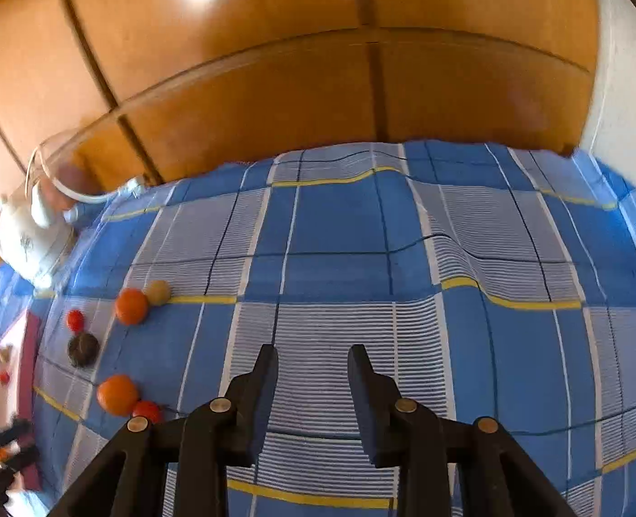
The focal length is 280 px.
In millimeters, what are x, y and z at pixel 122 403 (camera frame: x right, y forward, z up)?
(-165, 167, -119)

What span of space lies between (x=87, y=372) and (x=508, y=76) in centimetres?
65.4

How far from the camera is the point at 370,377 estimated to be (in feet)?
0.30

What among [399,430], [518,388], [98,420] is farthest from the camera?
[98,420]

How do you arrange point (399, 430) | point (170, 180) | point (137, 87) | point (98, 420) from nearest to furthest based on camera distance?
point (399, 430), point (98, 420), point (137, 87), point (170, 180)

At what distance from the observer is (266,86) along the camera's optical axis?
316mm

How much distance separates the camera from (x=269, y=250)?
0.27 m

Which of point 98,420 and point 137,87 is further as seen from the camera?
point 137,87

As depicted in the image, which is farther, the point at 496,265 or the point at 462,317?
the point at 496,265

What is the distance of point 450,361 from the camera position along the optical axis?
16.8cm

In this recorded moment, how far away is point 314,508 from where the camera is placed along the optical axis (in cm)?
12.5

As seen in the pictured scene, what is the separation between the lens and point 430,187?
28.9 cm

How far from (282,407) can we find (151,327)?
162 mm

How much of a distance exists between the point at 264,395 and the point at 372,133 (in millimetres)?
375

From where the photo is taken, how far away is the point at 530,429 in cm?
12.6

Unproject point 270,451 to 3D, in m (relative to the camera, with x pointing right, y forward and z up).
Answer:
(-0.032, 0.156, -0.132)

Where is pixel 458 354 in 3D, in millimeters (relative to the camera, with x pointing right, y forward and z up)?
(98, 167, -64)

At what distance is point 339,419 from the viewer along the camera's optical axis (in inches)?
6.51

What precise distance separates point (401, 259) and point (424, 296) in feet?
0.14

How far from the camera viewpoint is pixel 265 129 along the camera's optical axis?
0.37 meters

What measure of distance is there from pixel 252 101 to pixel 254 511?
0.44 meters

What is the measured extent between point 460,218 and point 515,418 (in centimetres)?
19.4

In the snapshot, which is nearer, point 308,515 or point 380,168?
point 308,515
